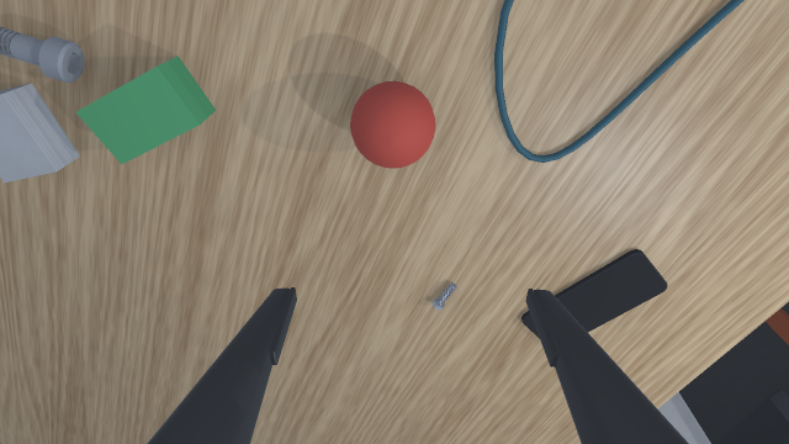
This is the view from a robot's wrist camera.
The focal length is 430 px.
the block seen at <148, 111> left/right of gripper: left
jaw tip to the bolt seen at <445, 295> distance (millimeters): 307
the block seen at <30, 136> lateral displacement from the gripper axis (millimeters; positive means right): -302
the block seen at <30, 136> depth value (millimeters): 345
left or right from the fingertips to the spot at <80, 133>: left
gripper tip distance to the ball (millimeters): 169
